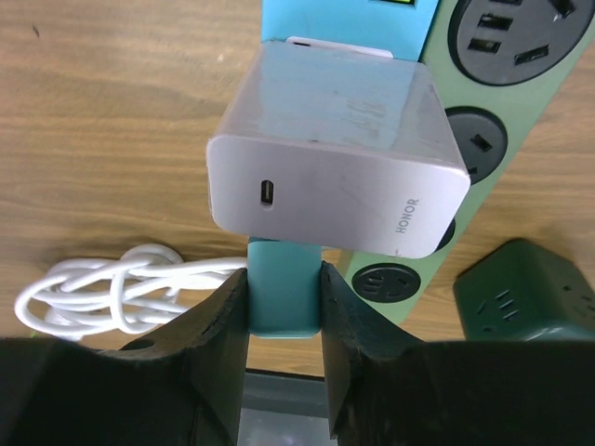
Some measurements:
### To grasp the white adapter, what opening width is needed? Roughly is fine. Don't use digits.
fifty-four millimetres

### Of the two, the white adapter and the power strip seen at (495, 106), which one is farther back?
the power strip

### The white adapter seen at (333, 150) and the power strip seen at (495, 106): distance? Roughly is fine. Don't use digits.
seventy-seven millimetres

